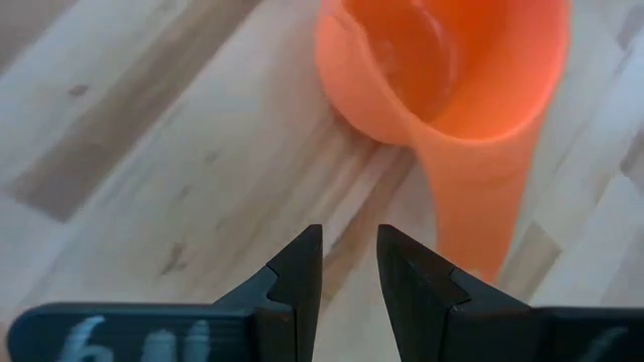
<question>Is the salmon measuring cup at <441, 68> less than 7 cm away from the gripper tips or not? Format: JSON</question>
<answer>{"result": false}</answer>
